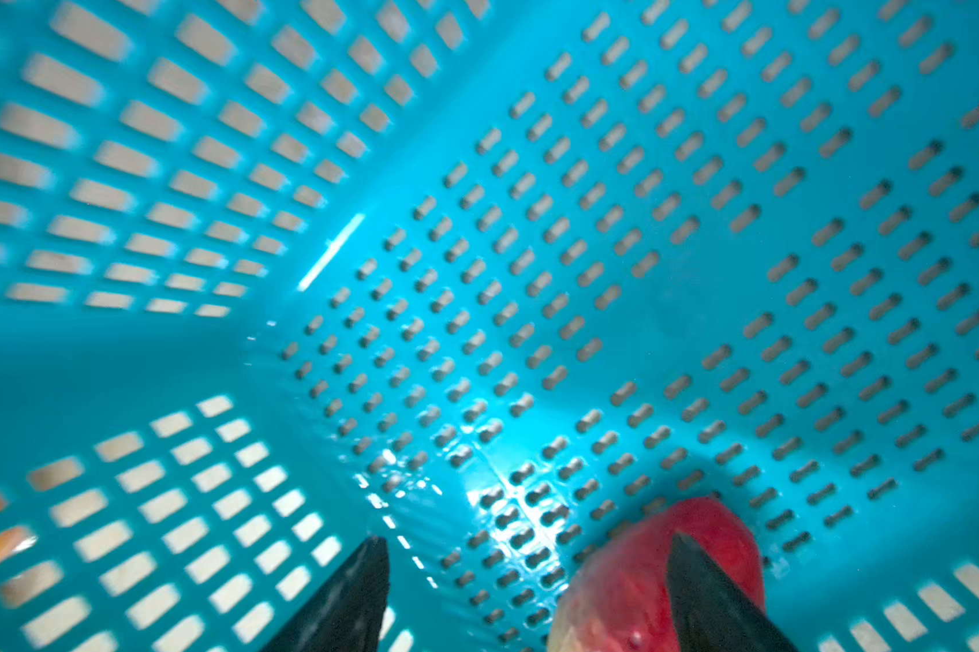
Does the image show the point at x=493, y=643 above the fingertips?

No.

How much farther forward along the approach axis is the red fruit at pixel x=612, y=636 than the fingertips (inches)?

Roughly 0.3 inches ahead of the tips.

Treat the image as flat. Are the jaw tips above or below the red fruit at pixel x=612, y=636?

The jaw tips appear above the red fruit at pixel x=612, y=636 in the image.

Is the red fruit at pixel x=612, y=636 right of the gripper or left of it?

right

